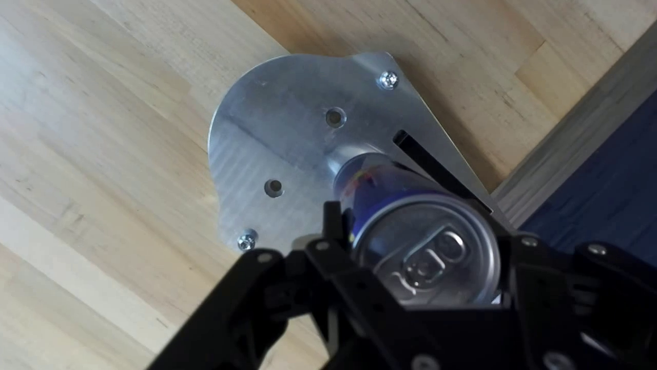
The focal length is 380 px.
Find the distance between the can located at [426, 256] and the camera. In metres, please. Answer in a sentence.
The camera sees the can located at [426, 256] at a depth of 0.128 metres.
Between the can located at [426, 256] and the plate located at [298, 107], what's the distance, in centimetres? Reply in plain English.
Straight-line distance, the can located at [426, 256] to the plate located at [298, 107]: 18.0 centimetres.
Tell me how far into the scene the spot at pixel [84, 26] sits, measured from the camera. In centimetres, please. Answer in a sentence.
From the lens, the spot at pixel [84, 26] is about 27.9 centimetres away.
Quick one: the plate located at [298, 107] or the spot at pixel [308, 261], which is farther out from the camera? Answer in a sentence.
For the spot at pixel [308, 261] versus the plate located at [298, 107], the deeper object is the plate located at [298, 107].
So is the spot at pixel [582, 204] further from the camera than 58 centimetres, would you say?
Yes.
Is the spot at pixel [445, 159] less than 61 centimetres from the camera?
Yes.
